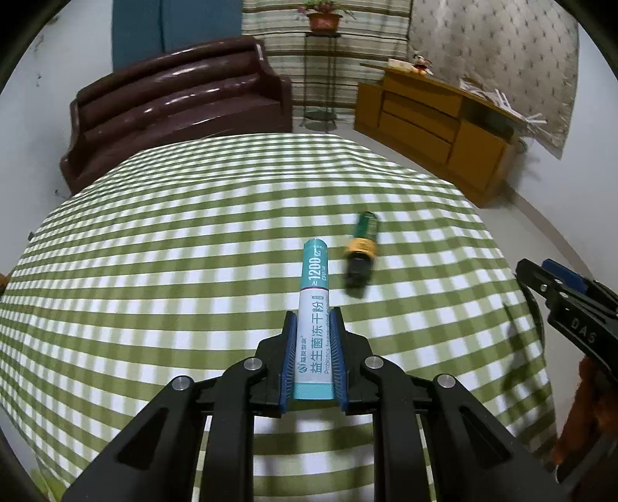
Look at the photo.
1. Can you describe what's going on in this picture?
A black gripper holds a slim teal-and-white packet with Chinese writing over a green and white checked cloth, where a small dark green, yellow and black item also lies. Part of another black gripper shows at the right edge. Behind are a shiny dark brown sofa, a potted plant on a tall stand and a wooden cabinet with drawers.
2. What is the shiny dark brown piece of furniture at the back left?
A sofa
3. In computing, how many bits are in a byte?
Eight
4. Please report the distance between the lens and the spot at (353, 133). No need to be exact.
75 in
